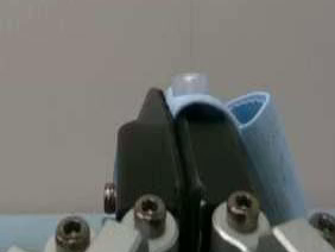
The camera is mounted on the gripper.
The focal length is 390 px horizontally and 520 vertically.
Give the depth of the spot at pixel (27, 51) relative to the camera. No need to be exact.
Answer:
0.65 m
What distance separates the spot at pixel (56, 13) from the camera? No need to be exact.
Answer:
0.65 m
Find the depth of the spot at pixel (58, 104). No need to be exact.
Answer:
0.66 m
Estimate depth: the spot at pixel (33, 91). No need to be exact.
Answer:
0.65 m
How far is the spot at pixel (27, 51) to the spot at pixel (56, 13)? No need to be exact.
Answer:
0.07 m
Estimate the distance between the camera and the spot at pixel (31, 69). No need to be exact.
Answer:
0.65 m
